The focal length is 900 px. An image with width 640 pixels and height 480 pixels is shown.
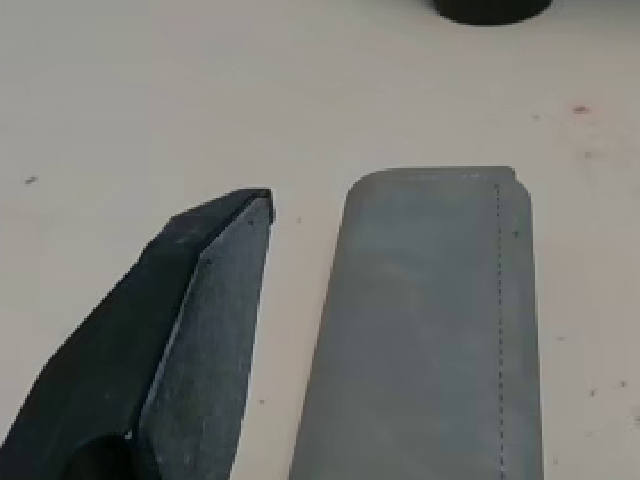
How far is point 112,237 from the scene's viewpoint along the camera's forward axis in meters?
0.317

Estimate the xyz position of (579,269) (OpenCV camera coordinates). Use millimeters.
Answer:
(79, 9, 268)

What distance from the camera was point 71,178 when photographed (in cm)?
34.8

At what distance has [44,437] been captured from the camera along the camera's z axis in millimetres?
81

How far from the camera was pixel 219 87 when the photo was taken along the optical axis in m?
0.382

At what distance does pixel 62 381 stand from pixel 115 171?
10.58 inches

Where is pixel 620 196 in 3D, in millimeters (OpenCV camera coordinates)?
(100, -14, 290)

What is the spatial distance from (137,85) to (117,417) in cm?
32.8

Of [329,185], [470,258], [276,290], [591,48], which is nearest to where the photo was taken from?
[470,258]

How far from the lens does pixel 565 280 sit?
0.872ft

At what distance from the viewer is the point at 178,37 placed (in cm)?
42.1

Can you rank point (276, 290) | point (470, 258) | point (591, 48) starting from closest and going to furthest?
1. point (470, 258)
2. point (276, 290)
3. point (591, 48)

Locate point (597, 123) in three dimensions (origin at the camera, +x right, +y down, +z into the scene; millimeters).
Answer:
(103, -43, 322)

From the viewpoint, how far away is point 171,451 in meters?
0.088

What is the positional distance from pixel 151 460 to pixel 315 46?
33.2cm

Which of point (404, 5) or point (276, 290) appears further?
point (404, 5)

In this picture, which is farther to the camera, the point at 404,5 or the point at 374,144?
the point at 404,5

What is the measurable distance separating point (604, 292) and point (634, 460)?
58 millimetres

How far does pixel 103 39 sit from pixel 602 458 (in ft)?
1.019

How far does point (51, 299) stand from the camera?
299 mm

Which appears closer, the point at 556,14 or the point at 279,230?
the point at 279,230

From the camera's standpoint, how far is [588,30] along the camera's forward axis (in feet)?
1.227

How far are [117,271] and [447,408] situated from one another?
0.445 feet
